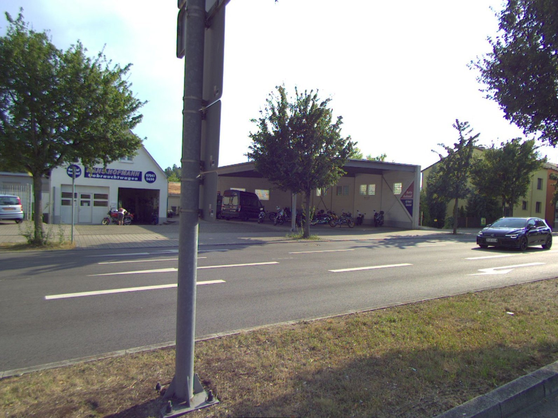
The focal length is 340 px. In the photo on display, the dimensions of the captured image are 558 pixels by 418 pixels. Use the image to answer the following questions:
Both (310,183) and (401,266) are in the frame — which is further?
(310,183)

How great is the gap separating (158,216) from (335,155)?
15682mm

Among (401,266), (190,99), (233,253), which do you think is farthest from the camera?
(233,253)

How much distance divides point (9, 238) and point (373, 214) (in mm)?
25406

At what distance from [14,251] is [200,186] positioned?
450 inches

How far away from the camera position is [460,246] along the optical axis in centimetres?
1527

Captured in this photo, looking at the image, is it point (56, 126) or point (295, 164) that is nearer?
point (56, 126)

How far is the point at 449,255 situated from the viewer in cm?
1216

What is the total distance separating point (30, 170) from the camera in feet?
38.7

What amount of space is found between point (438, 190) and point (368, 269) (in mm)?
19007

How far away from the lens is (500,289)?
6.31 meters

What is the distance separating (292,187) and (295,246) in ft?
16.7

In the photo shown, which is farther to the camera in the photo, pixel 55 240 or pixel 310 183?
pixel 310 183

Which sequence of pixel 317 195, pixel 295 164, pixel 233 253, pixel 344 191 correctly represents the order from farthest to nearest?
1. pixel 317 195
2. pixel 344 191
3. pixel 295 164
4. pixel 233 253

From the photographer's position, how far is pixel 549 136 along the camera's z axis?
7.24 metres

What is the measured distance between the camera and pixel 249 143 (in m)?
16.7

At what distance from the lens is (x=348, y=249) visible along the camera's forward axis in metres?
13.2

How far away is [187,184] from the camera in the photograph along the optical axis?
2.38 meters

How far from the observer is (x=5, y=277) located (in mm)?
6895

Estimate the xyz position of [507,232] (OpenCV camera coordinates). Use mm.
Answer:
(10228, 996, 15784)

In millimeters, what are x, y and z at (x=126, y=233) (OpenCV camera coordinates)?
(-7170, 1130, 15869)

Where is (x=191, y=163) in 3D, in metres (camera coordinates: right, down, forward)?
(-0.61, -0.31, 2.37)

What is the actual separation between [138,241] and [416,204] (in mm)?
23493
